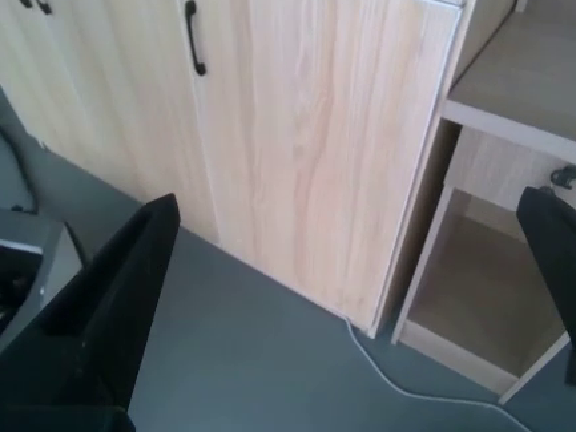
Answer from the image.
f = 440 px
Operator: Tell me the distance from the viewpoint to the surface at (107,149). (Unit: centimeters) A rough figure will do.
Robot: It's about 116 centimeters away.
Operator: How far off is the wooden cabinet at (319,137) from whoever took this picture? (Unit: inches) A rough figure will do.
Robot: About 29 inches from the camera.
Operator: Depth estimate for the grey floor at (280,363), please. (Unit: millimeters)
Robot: 1041 millimeters, roughly.
